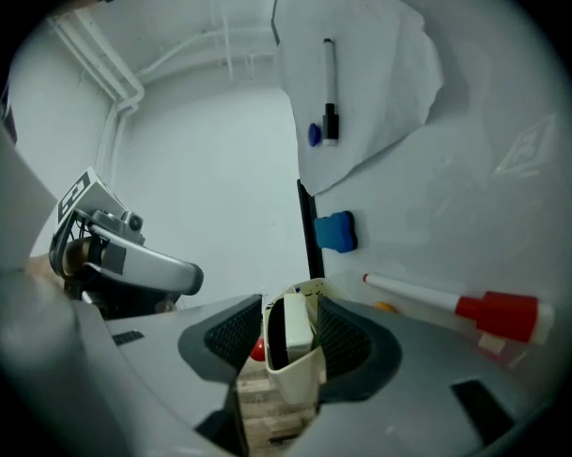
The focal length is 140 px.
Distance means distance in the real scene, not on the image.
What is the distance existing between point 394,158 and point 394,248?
0.056 metres

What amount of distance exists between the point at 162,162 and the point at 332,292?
1970mm

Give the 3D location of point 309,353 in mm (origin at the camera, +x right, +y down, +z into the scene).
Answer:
(19, 99, 91)

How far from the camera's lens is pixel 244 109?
1.353 m

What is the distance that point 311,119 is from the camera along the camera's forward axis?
0.527 ft

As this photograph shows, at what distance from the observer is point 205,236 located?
1.340 meters

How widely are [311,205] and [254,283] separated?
4.684ft

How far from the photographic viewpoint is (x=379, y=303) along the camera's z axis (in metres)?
0.090

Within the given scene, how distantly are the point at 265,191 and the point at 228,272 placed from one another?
92.5 centimetres

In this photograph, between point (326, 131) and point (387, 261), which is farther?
point (326, 131)

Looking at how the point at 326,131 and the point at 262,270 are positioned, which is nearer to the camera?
the point at 326,131

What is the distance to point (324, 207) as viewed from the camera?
0.182 metres

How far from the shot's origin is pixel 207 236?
52.92 inches

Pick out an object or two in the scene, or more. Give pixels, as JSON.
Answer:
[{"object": "cream whiteboard box", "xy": [301, 381]}]

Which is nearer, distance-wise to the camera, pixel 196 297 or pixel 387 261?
pixel 387 261

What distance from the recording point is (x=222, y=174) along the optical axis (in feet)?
4.425

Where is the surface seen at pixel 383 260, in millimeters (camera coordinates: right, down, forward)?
(70, 23, 89)

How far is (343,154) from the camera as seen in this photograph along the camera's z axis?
0.115 m
